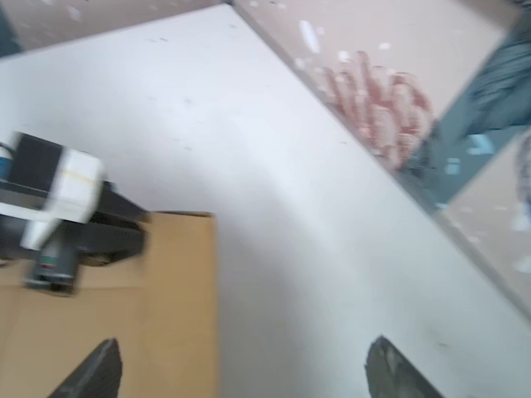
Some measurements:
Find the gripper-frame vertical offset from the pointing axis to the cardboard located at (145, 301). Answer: It's 3.1 inches down in the gripper's frame.
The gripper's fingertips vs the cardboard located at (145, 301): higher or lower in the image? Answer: The gripper's fingertips are lower in the image.
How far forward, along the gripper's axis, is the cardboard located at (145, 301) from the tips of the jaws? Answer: 3.6 inches from the fingertips.
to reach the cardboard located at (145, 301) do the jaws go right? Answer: no
